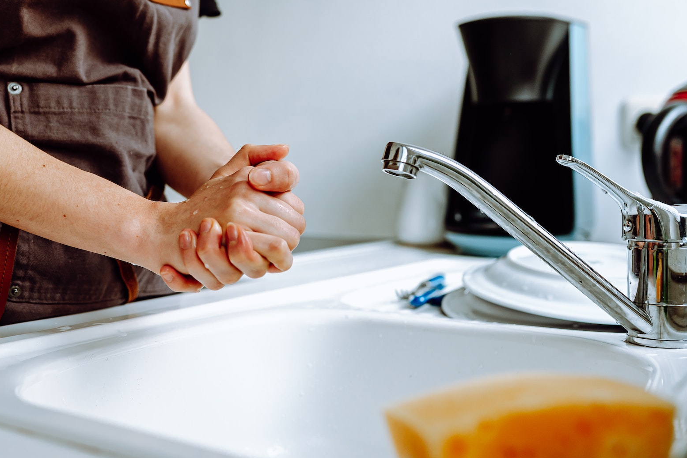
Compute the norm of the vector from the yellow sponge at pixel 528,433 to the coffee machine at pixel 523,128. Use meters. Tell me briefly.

It comes to 0.796 m.

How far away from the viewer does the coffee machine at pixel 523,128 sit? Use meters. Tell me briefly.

It's roughly 1.136 m from the lens.

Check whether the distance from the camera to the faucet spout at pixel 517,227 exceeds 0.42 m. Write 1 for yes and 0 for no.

1

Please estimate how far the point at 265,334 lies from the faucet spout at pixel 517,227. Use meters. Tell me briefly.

Somewhere around 0.215 m.

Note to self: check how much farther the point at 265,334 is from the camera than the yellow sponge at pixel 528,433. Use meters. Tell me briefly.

By about 0.342 m.

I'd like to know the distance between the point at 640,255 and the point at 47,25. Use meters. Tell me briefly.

Close to 0.487 m.

